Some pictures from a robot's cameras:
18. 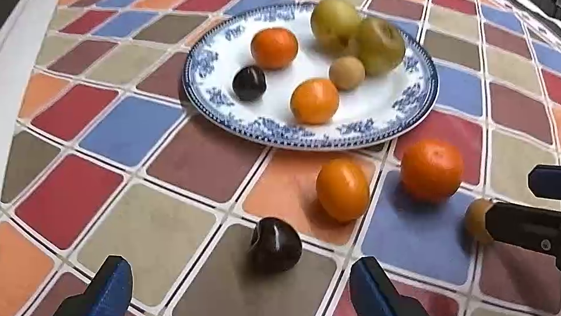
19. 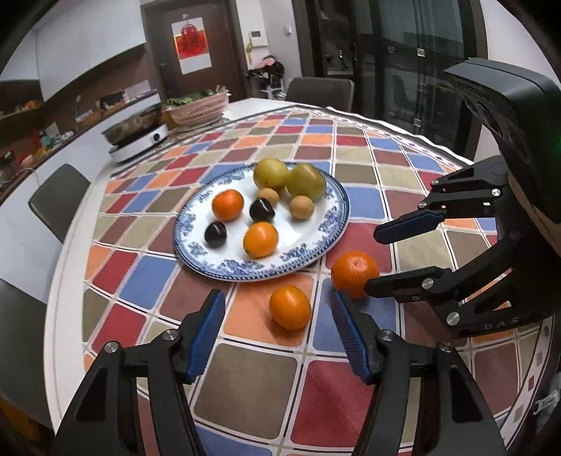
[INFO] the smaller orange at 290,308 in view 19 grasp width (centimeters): 3
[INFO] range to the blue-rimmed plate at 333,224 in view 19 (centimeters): 22
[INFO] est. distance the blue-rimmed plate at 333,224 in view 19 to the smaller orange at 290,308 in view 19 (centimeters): 11
